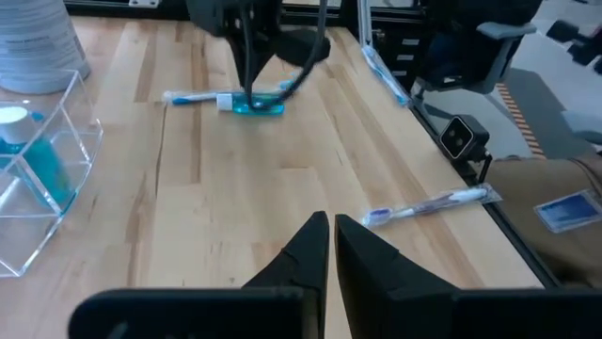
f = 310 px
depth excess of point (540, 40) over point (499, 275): 111.3 in
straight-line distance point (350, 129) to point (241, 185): 7.1 in
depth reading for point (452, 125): 15.7 in
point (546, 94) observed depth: 96.3 in
